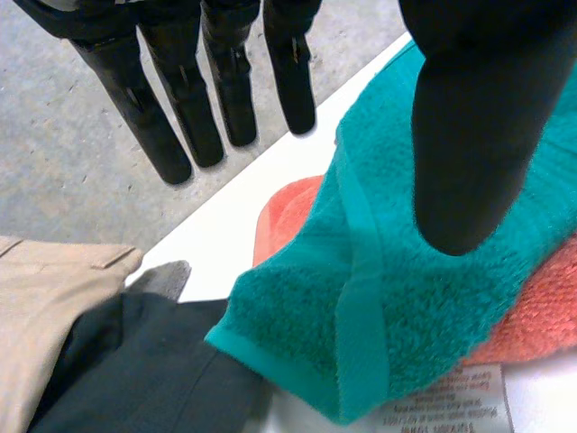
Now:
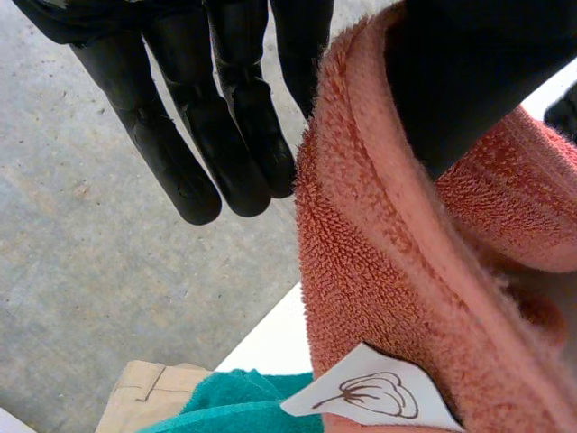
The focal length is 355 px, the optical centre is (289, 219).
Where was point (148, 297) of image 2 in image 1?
[30, 179]
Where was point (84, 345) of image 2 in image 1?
out of view
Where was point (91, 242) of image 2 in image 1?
out of view
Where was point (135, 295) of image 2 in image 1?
[11, 174]
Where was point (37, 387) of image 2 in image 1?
out of view
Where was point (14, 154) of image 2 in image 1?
out of view
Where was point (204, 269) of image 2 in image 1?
[108, 152]
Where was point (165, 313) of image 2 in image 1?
[55, 202]
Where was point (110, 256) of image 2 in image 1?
out of view
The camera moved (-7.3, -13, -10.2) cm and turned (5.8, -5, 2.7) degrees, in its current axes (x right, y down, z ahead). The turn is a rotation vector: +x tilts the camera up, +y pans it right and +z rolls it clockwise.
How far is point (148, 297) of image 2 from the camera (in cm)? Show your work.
Match in image 1: (30, 179)
Lens distortion: small
Corrected for the turn = (30, 179) rotated by (-5.8, 5, -2.7) degrees = (75, 227)
Parallax in x = 75 - 148 = -73 px
Pixels from centre = 75 - 289 = -214 px
Depth = (focal length * move right - pixels from centre * move ahead) / parallax = (355 * (-7.3) - (-214) * (-10.2)) / (-73) = (-2591.5 - 2182.8) / (-73) = -4774.3 / (-73) = 65.4 cm
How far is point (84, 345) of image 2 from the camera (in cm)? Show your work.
Match in image 1: out of view, so can't triangulate
Depth ≈ 60.3 cm
